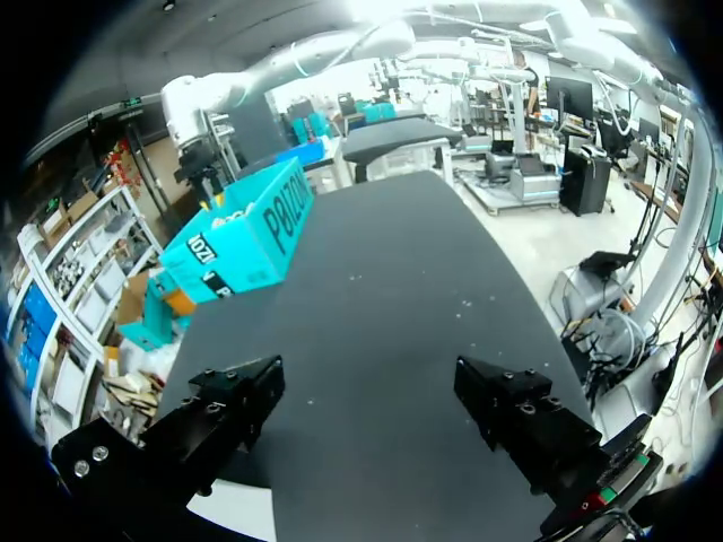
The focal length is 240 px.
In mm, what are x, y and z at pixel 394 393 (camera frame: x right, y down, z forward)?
(26, 130, 250)

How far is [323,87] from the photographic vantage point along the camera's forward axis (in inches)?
136.61

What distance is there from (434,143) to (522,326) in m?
1.220

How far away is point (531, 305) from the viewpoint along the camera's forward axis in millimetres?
281

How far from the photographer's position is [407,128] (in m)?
1.464

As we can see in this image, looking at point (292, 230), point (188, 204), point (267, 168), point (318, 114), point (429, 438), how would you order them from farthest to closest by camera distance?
point (188, 204), point (318, 114), point (267, 168), point (292, 230), point (429, 438)

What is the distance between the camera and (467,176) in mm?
2159

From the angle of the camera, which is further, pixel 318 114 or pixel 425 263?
pixel 318 114

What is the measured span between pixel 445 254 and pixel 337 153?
128.0 centimetres

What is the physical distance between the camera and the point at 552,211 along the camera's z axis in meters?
1.578

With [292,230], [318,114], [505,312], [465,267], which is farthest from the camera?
[318,114]

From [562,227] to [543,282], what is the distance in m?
0.734

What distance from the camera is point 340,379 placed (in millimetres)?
278

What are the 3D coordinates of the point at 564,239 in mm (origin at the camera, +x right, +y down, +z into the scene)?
(1414, -292, 1323)

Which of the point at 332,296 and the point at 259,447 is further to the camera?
the point at 332,296

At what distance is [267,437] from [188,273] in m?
0.390

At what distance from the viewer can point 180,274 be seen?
0.413 metres

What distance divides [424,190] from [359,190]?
0.204 meters

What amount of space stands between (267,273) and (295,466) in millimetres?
344

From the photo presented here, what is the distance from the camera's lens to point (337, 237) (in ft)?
1.703

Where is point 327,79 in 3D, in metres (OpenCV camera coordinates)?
(-0.878, -3.884, 3.360)

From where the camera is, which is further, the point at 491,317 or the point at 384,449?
the point at 491,317

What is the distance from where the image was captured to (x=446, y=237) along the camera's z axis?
431mm
